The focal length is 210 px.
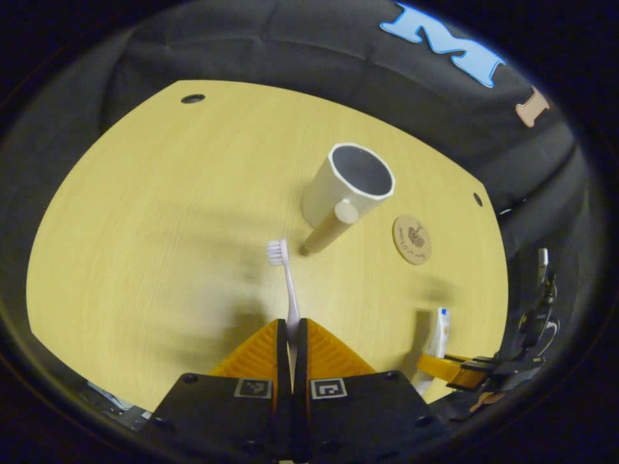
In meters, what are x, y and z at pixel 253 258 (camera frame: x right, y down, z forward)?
(-0.066, 0.036, 0.237)

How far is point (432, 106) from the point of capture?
44.5cm

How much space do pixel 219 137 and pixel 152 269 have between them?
266mm

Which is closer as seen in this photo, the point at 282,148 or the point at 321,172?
the point at 321,172

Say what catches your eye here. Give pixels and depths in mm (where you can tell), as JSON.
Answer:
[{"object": "pale wooden desktop", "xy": [164, 225], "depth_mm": 214}, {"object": "white toothbrush", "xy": [293, 311], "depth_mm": 140}, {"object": "round cork coaster", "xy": [412, 239], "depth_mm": 336}, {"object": "white cup", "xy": [349, 183]}]

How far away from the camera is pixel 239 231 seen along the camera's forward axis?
0.806 feet

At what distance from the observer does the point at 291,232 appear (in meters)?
0.269

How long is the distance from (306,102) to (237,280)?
498 millimetres

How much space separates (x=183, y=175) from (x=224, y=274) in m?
0.178

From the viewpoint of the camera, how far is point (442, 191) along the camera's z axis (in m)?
0.452

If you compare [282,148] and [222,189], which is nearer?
[222,189]

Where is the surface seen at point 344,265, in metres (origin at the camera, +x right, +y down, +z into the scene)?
(0.048, 0.051, 0.274)

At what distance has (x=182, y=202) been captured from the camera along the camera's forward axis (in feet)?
0.772

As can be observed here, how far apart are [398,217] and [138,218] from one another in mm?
412

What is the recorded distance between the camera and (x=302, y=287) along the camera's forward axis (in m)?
0.242

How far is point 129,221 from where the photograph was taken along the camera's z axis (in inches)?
7.75

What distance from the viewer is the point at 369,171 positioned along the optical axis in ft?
0.821

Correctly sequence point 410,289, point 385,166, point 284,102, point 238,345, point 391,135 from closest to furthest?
point 238,345 → point 385,166 → point 410,289 → point 284,102 → point 391,135
